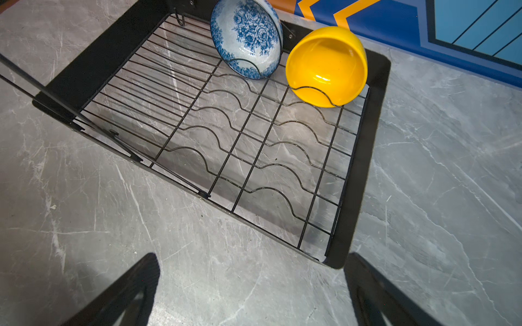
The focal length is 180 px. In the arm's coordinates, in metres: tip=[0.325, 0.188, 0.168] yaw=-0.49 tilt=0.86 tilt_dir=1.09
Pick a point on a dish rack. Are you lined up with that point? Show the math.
Dish rack: at (270, 156)
Where the gripper would land if lowered straight down: (253, 248)
Gap right in the image ≈ 0.027 m
Gap up in the image ≈ 0.120 m
Image right, in the arm's axes = (cos(yaw), sin(yaw)) = (cos(-0.49), sin(-0.49)) = (0.882, -0.471)
Image up, in the arm's axes = (-sin(yaw), cos(yaw)) = (0.471, 0.882)
Move = gap right × image right + gap up × image up = 0.027 × (0.882, -0.471) + 0.120 × (0.471, 0.882) = (0.080, 0.093) m
Goal = tip + move = (0.325, 0.188) + (0.080, 0.093) = (0.405, 0.281) m
Distance to move = √(0.080² + 0.093²) = 0.123 m
Lined up (within 0.02 m)? 0.123 ≥ 0.02, so no
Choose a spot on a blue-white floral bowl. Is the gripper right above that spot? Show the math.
Blue-white floral bowl: at (245, 24)
Where the gripper would land if lowered straight down: (253, 248)
Gap right in the image ≈ -0.013 m
Gap up in the image ≈ 0.315 m
Image right, in the arm's axes = (cos(yaw), sin(yaw)) = (cos(-0.49), sin(-0.49)) = (0.882, -0.471)
Image up, in the arm's axes = (-sin(yaw), cos(yaw)) = (0.471, 0.882)
Move = gap right × image right + gap up × image up = -0.013 × (0.882, -0.471) + 0.315 × (0.471, 0.882) = (0.137, 0.284) m
Goal = tip + move = (0.325, 0.188) + (0.137, 0.284) = (0.462, 0.472) m
Distance to move = √(0.137² + 0.284²) = 0.315 m
Lined up (within 0.02 m)? 0.315 ≥ 0.02, so no
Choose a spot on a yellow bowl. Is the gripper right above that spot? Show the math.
Yellow bowl: at (327, 62)
Where the gripper would land if lowered straight down: (253, 248)
Gap right in the image ≈ 0.113 m
Gap up in the image ≈ 0.243 m
Image right, in the arm's axes = (cos(yaw), sin(yaw)) = (cos(-0.49), sin(-0.49)) = (0.882, -0.471)
Image up, in the arm's axes = (-sin(yaw), cos(yaw)) = (0.471, 0.882)
Move = gap right × image right + gap up × image up = 0.113 × (0.882, -0.471) + 0.243 × (0.471, 0.882) = (0.214, 0.161) m
Goal = tip + move = (0.325, 0.188) + (0.214, 0.161) = (0.539, 0.349) m
Distance to move = √(0.214² + 0.161²) = 0.268 m
Lined up (within 0.02 m)? 0.268 ≥ 0.02, so no
